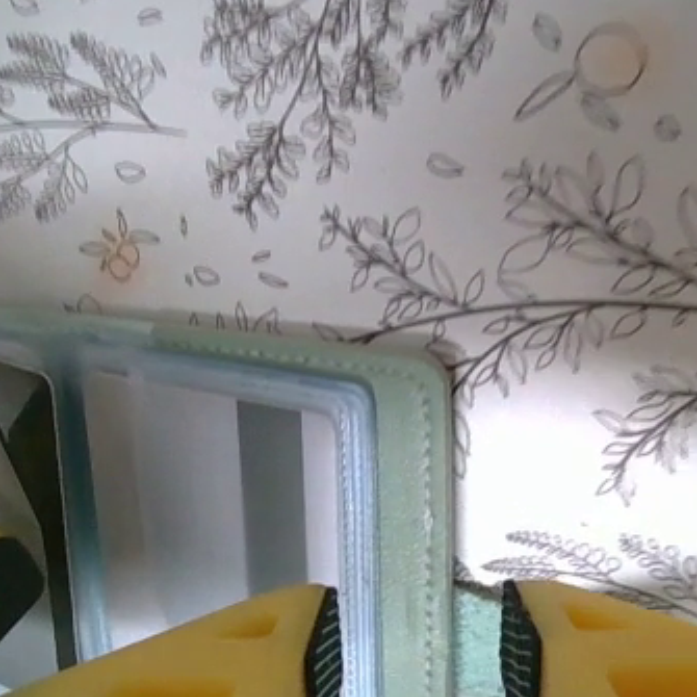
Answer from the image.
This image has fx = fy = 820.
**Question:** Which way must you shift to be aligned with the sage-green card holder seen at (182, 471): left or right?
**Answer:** Left, judging by the image.

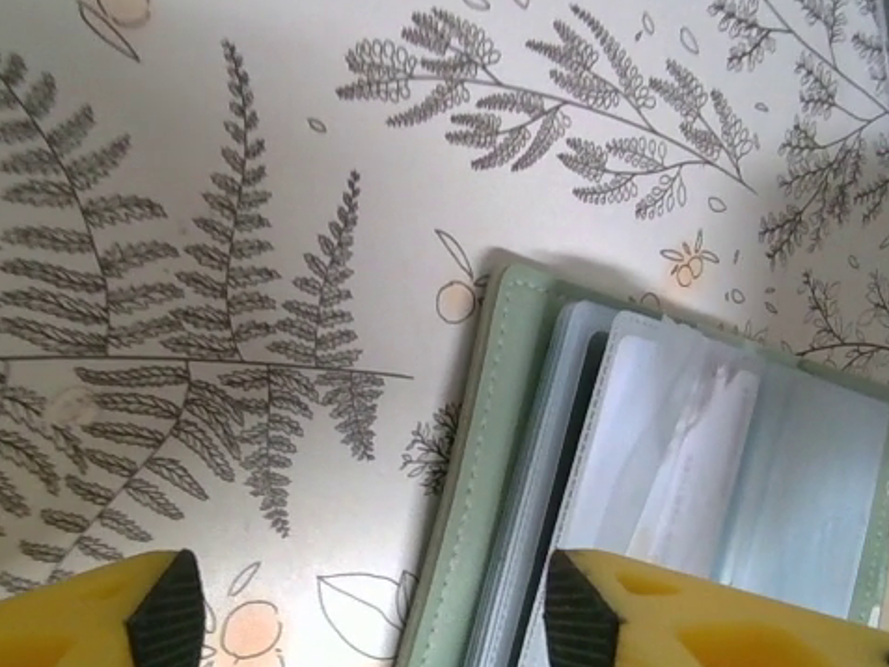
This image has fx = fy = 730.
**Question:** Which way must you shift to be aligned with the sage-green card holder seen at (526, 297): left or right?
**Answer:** Right, judging by the image.

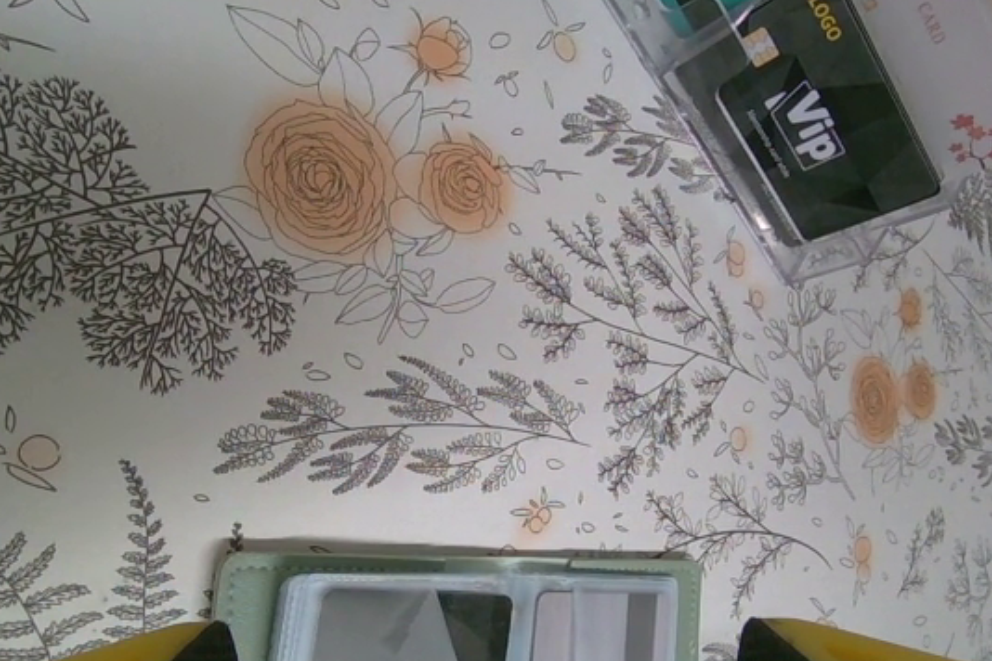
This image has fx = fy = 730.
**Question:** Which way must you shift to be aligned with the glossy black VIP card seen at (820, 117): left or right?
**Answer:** Right, judging by the image.

